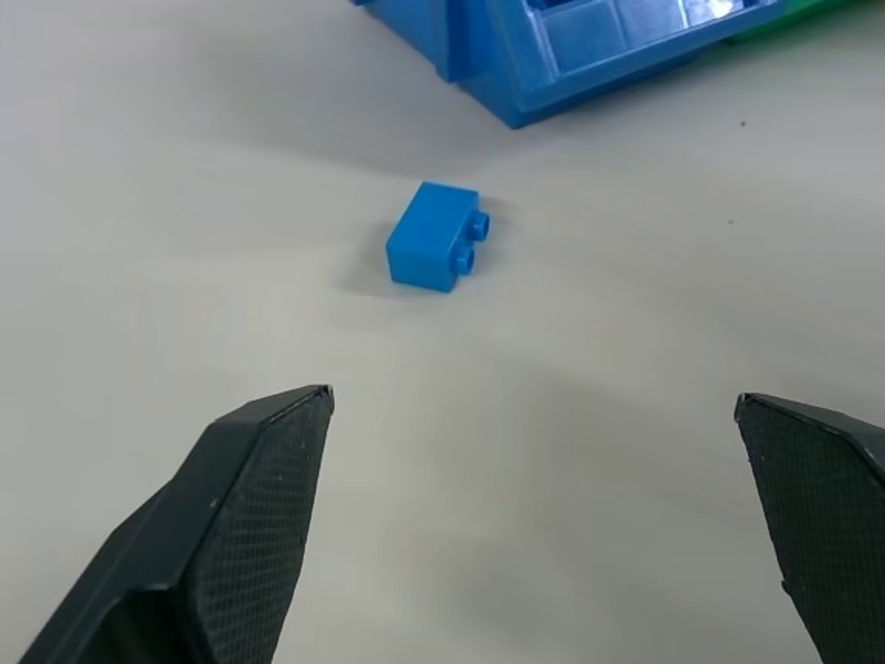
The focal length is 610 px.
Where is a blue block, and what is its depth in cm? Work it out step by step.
Location: (437, 238)
Endpoints: (399, 220), (474, 254)
Size in pixels = √((474 - 399)² + (254 - 220)²) = 82 px
True size ≈ 2.6 cm
Distance = focal length · true size / size in pixels = 610 · 2.6 / 82 = 19.3 cm
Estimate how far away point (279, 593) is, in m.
0.078
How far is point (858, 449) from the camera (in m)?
0.071
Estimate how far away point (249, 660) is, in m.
0.069
